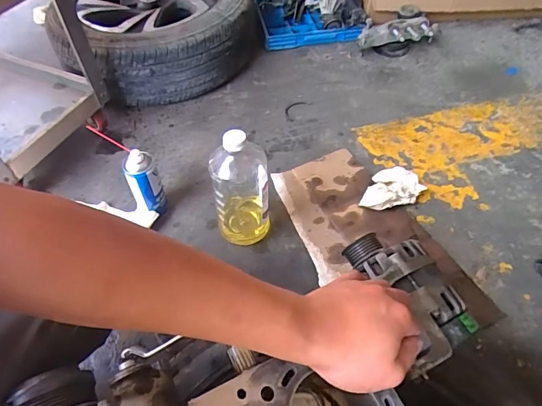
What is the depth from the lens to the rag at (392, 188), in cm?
88.5
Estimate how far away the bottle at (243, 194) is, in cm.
77.3
